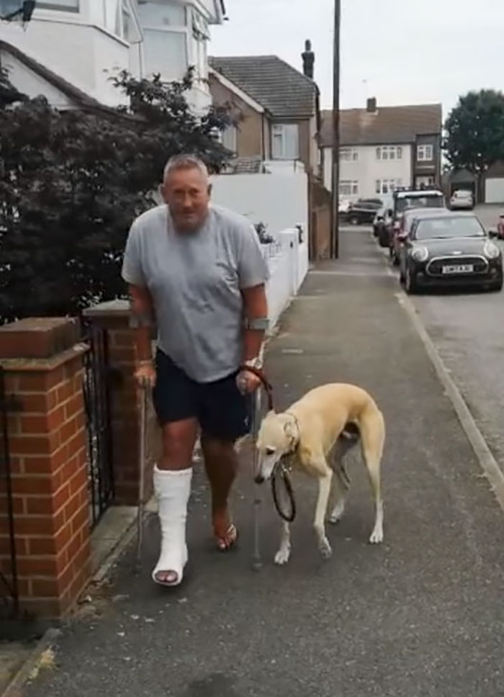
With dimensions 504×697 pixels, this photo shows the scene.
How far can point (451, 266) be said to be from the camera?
1847cm

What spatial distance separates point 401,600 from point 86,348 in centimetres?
179

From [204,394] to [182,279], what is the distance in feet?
1.79

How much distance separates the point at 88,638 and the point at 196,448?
9.74 feet

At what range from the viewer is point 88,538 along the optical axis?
4363 millimetres

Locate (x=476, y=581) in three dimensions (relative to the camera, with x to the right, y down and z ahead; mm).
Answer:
(1000, 1039, 4312)

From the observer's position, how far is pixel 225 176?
74.6 ft

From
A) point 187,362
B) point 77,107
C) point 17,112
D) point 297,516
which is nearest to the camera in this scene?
point 187,362

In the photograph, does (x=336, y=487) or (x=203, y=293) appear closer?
(x=203, y=293)

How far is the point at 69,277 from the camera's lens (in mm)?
8617

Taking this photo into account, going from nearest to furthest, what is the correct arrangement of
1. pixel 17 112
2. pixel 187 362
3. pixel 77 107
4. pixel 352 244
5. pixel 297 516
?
pixel 187 362, pixel 297 516, pixel 17 112, pixel 77 107, pixel 352 244

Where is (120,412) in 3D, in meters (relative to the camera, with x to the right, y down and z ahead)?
(-0.73, 0.36, 5.34)

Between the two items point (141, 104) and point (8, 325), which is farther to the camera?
point (141, 104)

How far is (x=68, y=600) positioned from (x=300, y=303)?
12.9m

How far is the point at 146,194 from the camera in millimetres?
9203

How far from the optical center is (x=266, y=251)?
1428cm

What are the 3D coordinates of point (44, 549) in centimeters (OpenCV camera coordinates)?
(-83, 80, 386)

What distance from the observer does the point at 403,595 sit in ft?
13.7

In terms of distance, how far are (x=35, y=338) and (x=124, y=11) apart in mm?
16568

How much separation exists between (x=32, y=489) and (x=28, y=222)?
16.0ft

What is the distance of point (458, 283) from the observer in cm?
1877

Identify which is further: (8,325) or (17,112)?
(17,112)

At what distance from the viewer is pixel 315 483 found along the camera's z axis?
584 cm
